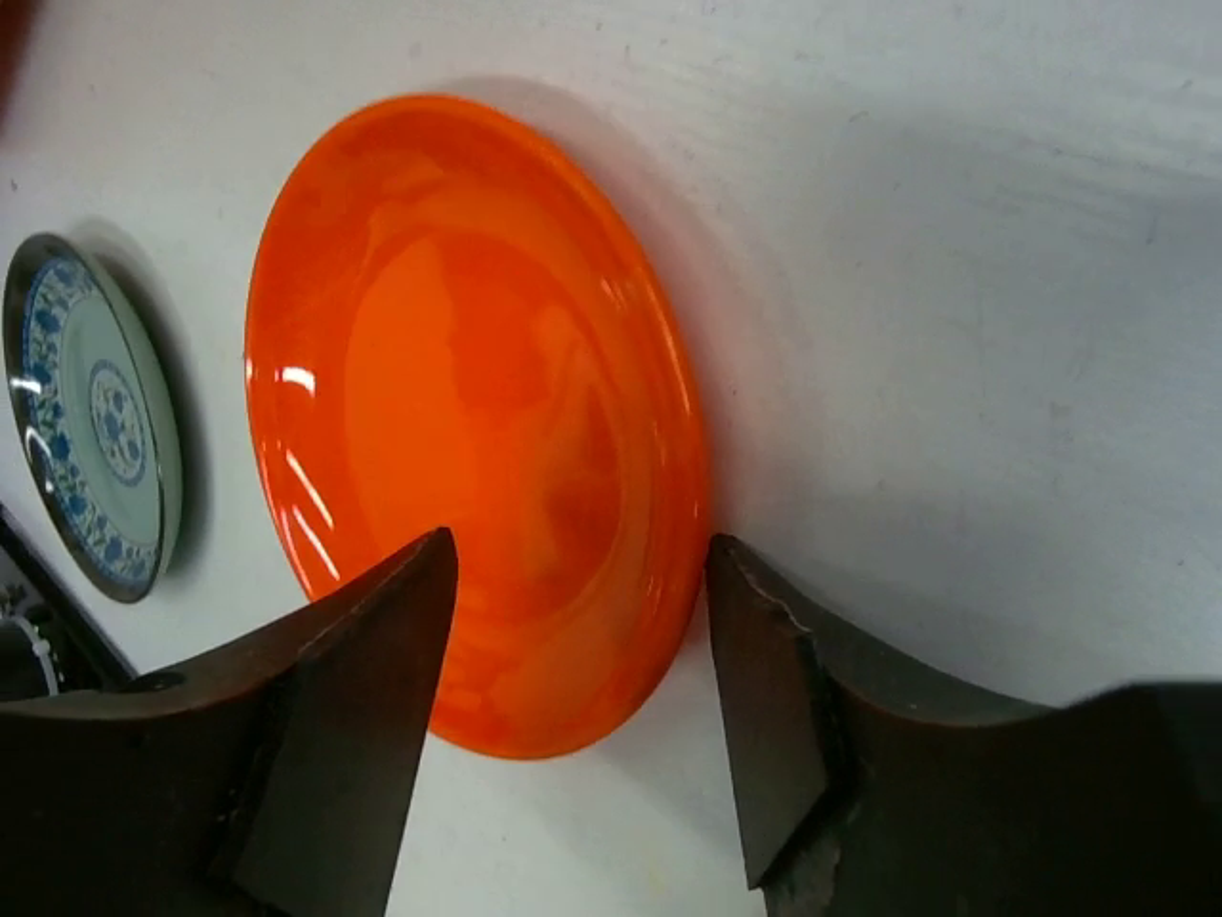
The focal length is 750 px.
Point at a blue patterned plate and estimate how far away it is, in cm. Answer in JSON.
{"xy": [86, 383], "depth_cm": 32.5}
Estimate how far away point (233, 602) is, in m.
0.29
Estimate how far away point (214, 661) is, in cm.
8.4
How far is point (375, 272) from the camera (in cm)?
18.7
